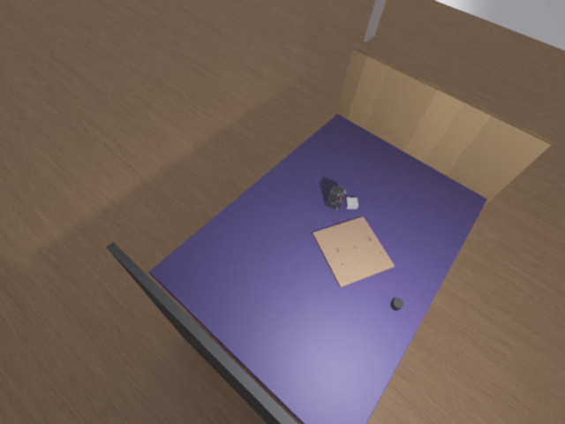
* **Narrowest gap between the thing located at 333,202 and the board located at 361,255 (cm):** 5.6
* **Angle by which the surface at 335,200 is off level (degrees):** 90
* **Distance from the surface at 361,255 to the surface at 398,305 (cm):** 18.7
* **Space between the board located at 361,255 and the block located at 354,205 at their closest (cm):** 4.2
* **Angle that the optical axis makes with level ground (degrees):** 56
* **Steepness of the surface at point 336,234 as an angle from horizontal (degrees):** 0
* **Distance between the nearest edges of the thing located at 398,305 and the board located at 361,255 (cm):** 9.5
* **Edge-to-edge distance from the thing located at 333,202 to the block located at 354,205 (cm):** 1.8
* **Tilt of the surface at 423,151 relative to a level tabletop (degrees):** 90
